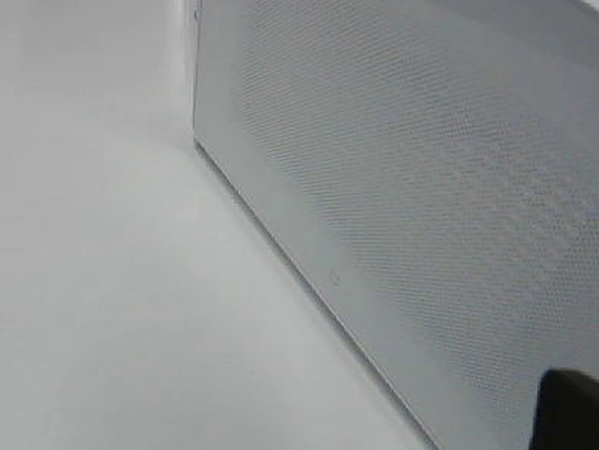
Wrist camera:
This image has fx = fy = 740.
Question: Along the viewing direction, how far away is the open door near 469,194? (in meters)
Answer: approximately 0.31 m

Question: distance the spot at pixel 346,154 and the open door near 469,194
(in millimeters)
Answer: approximately 83 mm

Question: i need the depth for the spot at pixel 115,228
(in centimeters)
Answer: approximately 47 cm

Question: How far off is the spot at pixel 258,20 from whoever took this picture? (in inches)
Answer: approximately 16 in

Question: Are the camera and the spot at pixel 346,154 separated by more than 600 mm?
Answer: no

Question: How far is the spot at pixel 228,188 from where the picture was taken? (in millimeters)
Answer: approximately 513 mm

